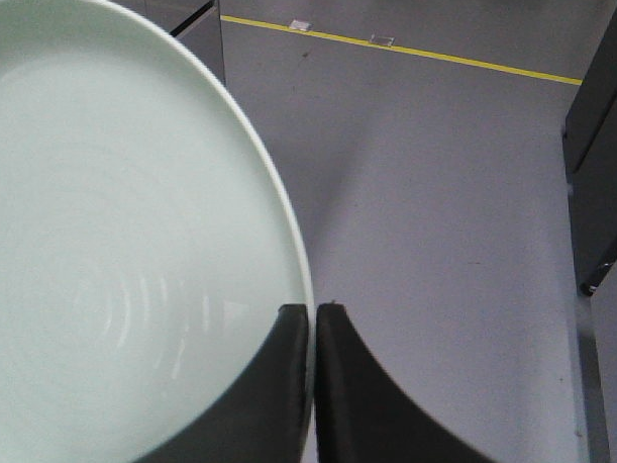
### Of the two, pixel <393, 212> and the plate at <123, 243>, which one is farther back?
Probably pixel <393, 212>.

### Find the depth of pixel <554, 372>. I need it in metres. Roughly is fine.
Looks like 1.26 m.

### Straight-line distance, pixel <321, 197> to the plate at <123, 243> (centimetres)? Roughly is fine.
It's about 153 cm.

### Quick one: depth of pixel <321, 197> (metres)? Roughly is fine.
Looks like 1.69 m.

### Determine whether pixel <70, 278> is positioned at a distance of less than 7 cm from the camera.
Nope.

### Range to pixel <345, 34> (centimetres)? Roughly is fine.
Close to 260 cm.

